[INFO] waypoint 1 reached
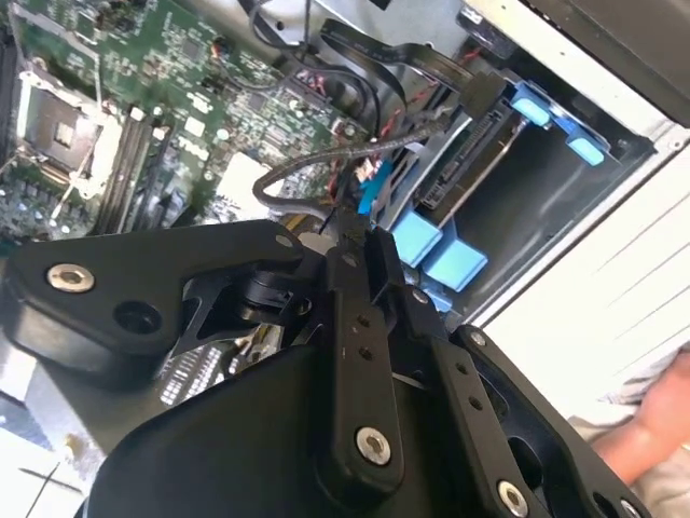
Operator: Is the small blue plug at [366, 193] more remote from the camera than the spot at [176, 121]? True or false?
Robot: False.
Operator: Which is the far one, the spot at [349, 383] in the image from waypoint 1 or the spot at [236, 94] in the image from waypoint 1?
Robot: Looks like the spot at [236, 94] in the image from waypoint 1.
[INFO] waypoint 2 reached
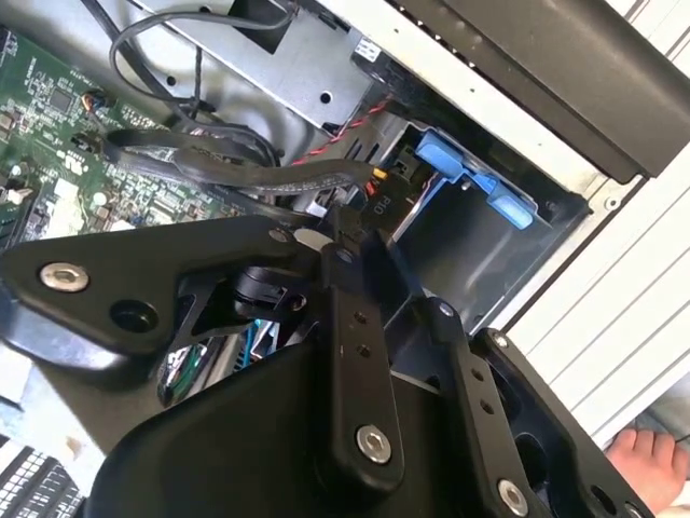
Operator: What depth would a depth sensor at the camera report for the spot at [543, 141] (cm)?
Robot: The camera is 13.3 centimetres from the spot at [543, 141].
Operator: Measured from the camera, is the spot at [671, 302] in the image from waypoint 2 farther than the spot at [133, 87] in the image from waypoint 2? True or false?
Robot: True.
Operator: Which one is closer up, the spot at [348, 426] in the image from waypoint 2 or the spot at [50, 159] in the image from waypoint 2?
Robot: The spot at [348, 426] in the image from waypoint 2 is closer to the camera.
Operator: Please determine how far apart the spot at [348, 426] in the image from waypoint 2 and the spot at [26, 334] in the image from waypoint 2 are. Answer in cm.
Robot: Roughly 5.1 centimetres in a straight line.
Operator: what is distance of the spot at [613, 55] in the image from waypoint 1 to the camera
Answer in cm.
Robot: I'd estimate 15.5 centimetres.
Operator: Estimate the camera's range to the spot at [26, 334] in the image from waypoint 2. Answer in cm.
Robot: The spot at [26, 334] in the image from waypoint 2 sits about 6.4 centimetres away.
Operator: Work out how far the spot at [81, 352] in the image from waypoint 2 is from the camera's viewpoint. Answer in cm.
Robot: Looks like 6.3 centimetres.
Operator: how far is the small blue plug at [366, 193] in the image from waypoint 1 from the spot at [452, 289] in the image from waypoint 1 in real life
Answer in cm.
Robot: Just about 7.6 centimetres.
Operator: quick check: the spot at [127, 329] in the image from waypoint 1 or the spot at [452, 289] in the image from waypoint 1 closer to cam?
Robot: That's the spot at [127, 329] in the image from waypoint 1.
